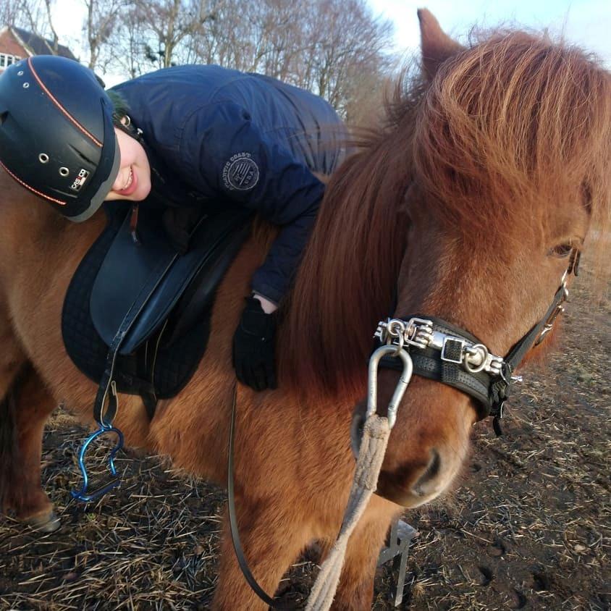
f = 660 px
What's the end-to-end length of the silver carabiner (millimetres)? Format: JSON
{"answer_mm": 84}
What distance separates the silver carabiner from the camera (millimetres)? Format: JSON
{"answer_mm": 696}
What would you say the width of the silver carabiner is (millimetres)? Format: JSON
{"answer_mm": 41}
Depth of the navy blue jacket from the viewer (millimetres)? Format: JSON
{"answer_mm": 946}
